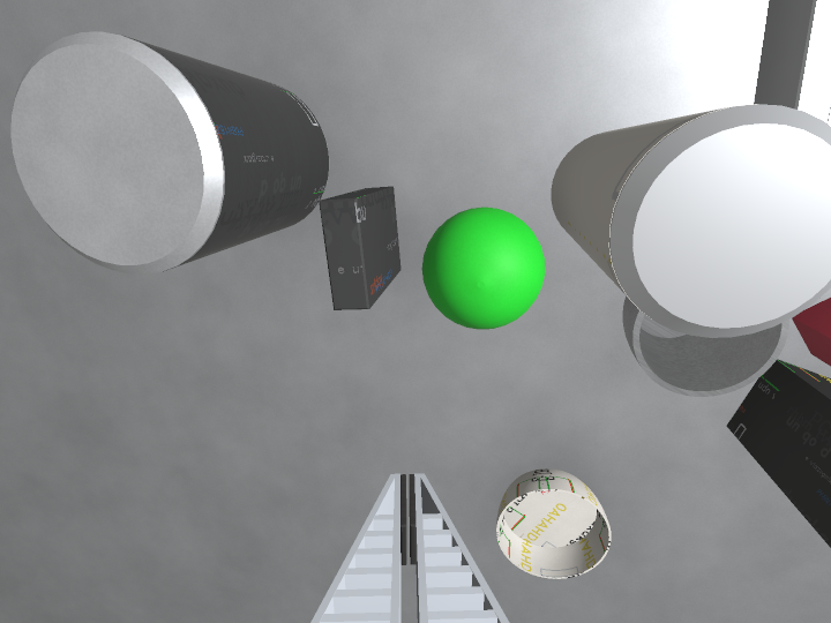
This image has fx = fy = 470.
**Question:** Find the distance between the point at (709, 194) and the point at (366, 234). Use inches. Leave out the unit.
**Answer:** 4.8

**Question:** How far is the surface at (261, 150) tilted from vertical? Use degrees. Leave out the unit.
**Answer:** 0

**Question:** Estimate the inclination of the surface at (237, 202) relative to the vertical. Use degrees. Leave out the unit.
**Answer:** 0

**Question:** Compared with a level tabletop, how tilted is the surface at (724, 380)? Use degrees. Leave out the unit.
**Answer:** 89

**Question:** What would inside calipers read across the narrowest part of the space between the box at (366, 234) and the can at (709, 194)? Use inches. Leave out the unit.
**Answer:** 3.1

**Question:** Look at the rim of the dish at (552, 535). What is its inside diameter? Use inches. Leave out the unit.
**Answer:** 2.4

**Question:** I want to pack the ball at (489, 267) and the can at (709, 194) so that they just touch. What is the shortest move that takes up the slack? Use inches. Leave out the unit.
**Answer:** 0.5

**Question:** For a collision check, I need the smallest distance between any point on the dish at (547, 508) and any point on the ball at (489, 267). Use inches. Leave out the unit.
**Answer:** 4.0

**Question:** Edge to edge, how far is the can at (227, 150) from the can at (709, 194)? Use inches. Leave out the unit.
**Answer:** 4.4

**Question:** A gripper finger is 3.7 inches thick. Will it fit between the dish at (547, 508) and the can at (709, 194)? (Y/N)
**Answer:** Y

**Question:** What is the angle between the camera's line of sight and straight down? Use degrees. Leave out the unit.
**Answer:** 20

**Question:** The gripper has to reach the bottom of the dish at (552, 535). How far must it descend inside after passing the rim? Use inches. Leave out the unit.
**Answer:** 0.8

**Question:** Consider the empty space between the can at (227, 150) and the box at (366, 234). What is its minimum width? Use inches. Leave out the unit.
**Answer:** 0.8

